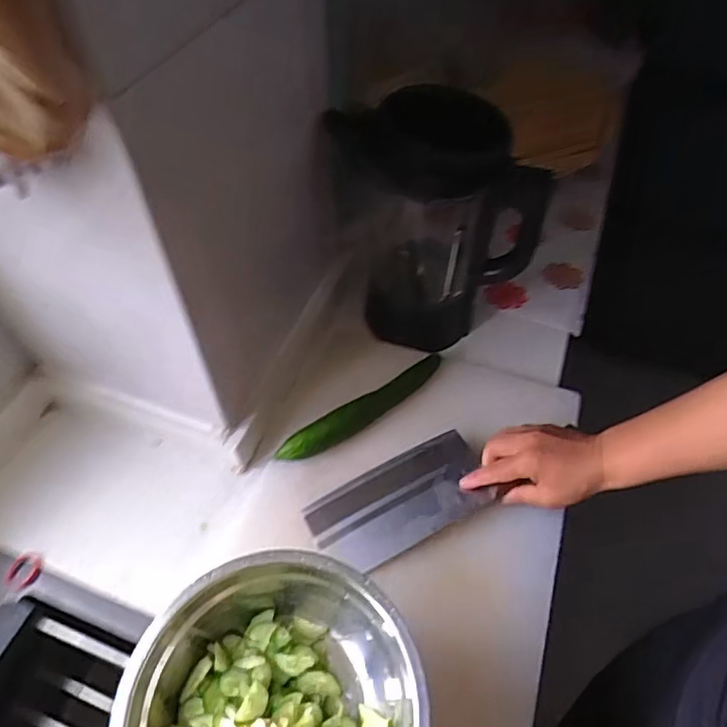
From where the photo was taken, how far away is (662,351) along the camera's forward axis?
2.808 ft

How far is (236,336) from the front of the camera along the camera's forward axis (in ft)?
2.893

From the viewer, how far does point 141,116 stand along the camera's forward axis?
1.918 ft

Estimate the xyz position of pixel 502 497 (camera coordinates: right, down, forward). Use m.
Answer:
(0.146, 0.141, 0.599)

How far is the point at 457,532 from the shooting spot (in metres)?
0.592

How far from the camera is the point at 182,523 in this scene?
2.020 ft

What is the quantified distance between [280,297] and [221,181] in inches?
8.44

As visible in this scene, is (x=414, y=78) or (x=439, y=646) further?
(x=414, y=78)

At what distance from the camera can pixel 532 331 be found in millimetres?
784

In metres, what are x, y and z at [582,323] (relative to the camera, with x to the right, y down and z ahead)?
(0.307, -0.056, 0.797)

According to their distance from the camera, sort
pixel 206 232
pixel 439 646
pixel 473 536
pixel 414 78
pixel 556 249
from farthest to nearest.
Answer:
pixel 414 78 → pixel 556 249 → pixel 206 232 → pixel 473 536 → pixel 439 646

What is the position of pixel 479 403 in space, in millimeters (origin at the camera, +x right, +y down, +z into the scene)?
(140, 48, 686)

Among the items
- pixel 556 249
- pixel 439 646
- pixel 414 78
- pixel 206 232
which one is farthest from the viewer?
pixel 414 78

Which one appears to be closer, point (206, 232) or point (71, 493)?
point (71, 493)

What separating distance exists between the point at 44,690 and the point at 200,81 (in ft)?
2.075

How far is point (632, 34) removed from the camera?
1.020 m

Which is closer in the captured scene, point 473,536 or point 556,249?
point 473,536

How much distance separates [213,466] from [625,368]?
2.030 ft

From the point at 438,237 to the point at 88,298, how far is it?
0.442 metres

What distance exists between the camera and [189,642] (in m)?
0.461

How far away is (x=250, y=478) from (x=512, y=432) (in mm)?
291

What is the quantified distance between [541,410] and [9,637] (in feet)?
1.989

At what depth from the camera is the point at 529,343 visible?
0.769m
